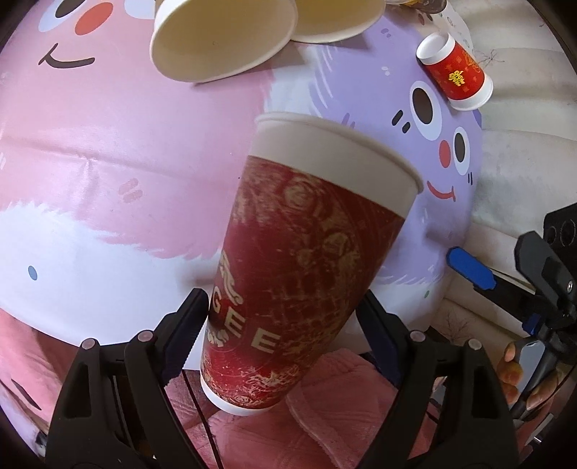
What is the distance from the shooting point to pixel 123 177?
103 mm

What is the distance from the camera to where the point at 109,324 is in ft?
0.389

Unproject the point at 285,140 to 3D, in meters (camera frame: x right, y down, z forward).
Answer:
(0.000, -0.030, 0.066)

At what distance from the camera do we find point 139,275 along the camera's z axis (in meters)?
0.122

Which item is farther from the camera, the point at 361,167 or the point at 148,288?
the point at 148,288

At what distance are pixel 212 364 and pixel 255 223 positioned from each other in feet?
0.278

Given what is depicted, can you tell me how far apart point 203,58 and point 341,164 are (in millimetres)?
117

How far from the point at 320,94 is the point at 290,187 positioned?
0.373 feet

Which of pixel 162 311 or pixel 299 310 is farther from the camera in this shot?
pixel 162 311

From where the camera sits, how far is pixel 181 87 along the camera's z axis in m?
0.101

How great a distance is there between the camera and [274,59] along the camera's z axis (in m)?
0.116

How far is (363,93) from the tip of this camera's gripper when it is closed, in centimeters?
16.8

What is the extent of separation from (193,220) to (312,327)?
9.3 cm

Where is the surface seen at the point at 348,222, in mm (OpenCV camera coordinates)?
(20, -4, 68)

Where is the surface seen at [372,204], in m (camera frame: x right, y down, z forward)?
(0.028, -0.010, 0.067)

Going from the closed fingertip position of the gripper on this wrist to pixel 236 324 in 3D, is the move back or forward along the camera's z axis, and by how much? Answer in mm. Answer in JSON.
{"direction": "back", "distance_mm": 44}

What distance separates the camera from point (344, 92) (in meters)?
0.143

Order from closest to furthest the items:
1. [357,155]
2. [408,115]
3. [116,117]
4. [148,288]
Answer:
[357,155] < [116,117] < [148,288] < [408,115]

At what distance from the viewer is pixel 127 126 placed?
95 millimetres

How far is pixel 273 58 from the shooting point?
0.116 metres

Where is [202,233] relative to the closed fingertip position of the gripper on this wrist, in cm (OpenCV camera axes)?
(-5.3, -3.5, 0.2)

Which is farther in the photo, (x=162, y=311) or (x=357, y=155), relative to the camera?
(x=162, y=311)

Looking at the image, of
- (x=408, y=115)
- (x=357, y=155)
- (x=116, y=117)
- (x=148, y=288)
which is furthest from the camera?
(x=408, y=115)

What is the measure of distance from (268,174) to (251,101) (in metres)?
0.083

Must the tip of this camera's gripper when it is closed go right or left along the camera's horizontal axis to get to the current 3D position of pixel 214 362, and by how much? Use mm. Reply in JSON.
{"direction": "left", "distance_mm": 38}

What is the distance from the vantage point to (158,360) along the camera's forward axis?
63 mm
